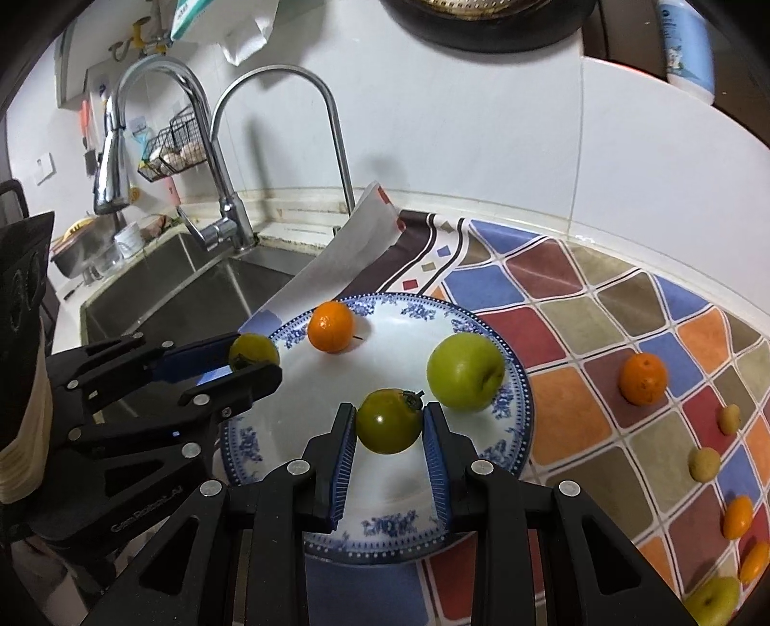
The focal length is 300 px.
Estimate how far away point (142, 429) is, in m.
0.076
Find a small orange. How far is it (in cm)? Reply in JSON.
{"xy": [332, 322], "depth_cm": 22.2}
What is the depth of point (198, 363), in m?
0.139
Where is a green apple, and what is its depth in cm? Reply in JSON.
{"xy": [466, 366], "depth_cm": 16.5}
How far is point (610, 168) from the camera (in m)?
0.197
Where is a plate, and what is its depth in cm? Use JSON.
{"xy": [389, 522], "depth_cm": 13.6}
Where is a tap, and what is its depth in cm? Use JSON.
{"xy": [217, 233], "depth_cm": 41.0}
